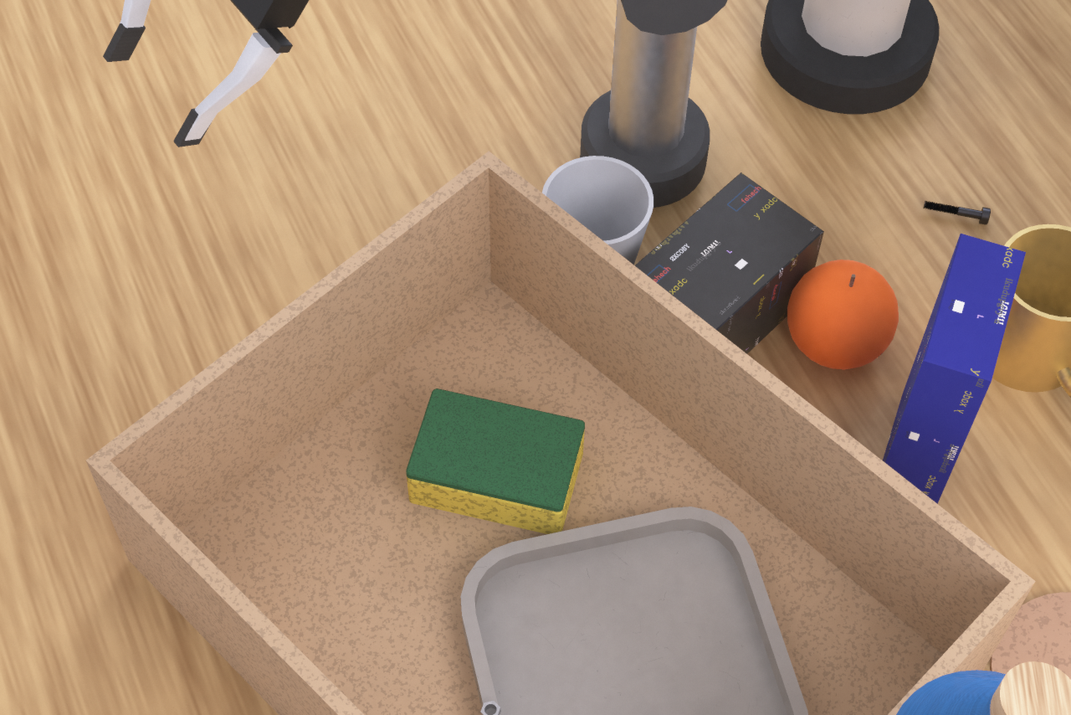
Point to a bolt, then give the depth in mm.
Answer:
(960, 211), 1155 mm

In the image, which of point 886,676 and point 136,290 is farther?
point 136,290

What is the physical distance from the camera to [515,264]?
42.66 inches

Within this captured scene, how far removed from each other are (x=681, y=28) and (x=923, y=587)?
35.4 cm

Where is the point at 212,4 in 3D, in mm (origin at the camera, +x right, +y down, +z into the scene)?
(-236, -257, 1261)

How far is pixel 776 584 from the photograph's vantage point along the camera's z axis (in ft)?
3.32

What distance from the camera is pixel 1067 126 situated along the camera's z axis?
1.21m

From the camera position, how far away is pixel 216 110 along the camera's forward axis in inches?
39.63

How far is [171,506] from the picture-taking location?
999mm

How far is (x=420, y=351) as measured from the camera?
1.10m

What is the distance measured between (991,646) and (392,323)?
0.40 meters

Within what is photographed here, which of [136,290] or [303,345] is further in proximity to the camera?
[136,290]

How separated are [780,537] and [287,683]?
31.2 centimetres

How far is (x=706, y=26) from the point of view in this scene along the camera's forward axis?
125.4 centimetres

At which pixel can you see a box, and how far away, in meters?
[954,363], 0.897 meters

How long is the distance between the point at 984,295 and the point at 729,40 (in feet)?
1.29

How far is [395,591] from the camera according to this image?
1.01 metres

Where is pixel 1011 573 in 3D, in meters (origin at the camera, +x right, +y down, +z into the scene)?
(0.244, 0.111, 0.887)

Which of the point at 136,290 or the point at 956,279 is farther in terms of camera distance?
the point at 136,290
